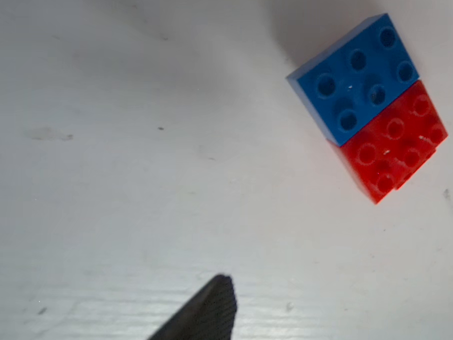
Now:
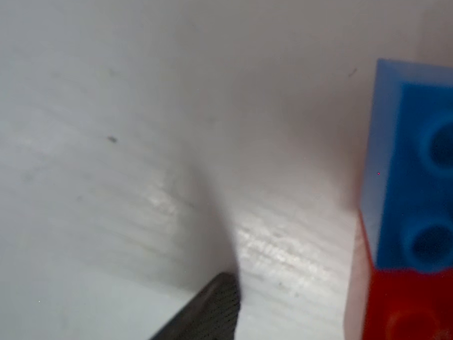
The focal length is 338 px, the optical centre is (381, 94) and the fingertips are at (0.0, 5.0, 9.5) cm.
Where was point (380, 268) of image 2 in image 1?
[341, 144]
